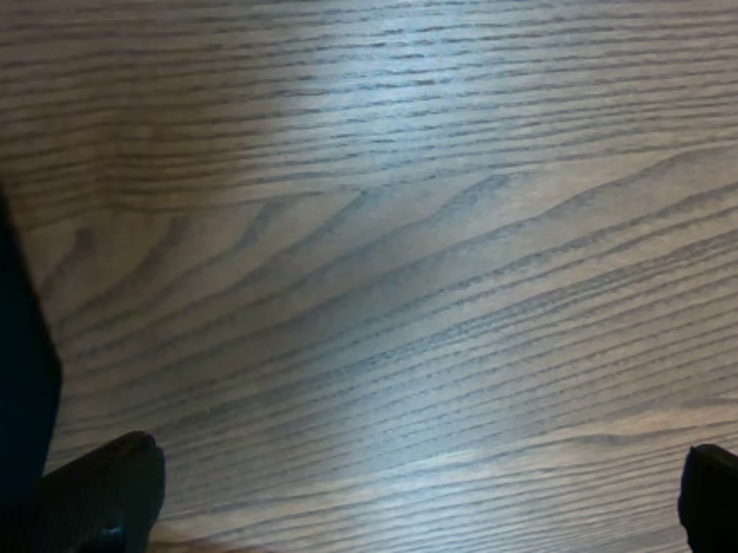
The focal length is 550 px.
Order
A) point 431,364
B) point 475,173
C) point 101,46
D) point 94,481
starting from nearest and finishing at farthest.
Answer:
point 94,481 → point 101,46 → point 475,173 → point 431,364

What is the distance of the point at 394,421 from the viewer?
0.749 ft

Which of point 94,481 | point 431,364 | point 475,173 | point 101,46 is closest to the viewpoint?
point 94,481

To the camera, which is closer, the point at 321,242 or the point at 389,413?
the point at 321,242

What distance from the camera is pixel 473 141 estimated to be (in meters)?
0.197

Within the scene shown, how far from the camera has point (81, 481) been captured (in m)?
0.079

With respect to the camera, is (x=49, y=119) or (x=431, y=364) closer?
(x=49, y=119)

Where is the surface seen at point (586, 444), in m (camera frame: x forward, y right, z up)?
(0.244, 0.101, -0.078)

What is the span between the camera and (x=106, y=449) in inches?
3.46

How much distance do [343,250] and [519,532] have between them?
16.3cm

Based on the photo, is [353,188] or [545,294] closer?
[353,188]

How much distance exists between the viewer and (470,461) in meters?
0.239

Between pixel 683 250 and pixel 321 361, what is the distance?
15.9 centimetres

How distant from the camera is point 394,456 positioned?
0.234 m

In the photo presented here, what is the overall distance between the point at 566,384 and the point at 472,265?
0.240 feet

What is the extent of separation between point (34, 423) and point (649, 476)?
0.265 m

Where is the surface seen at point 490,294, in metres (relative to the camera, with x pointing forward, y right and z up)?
(0.216, 0.049, -0.007)

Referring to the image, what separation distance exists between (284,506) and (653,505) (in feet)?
0.594

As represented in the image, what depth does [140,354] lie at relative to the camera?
0.681ft

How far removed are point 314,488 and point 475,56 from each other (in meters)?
0.183

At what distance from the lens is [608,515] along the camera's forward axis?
259 millimetres

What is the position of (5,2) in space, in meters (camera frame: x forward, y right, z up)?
(0.170, -0.106, 0.081)

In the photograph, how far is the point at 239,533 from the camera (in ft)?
0.774
